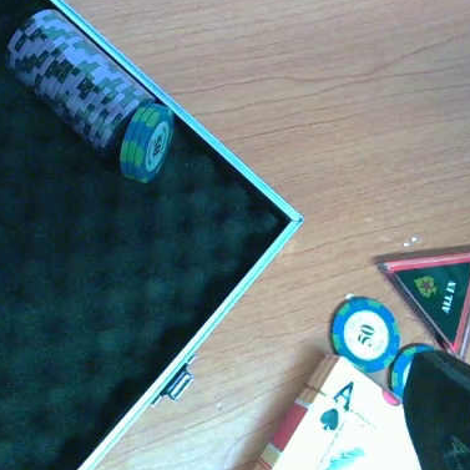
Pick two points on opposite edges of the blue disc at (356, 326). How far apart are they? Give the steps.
Physical size ~ 4.0 cm
Edges: (335, 313), (396, 352)
Size in pixels = sqrt((396 - 335)**2 + (352 - 313)**2) = 72 px
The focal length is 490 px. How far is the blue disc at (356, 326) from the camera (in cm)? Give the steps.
Distance from the camera = focal length * physical size / size in pixels = 490 * 4.0 / 72 = 27.2 cm
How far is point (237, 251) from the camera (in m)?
0.255
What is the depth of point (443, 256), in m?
0.287
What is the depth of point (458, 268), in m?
0.286
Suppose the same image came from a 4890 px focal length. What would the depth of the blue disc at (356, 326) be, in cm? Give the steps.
Distance from the camera = focal length * physical size / size in pixels = 4890 * 4.0 / 72 = 271.7 cm
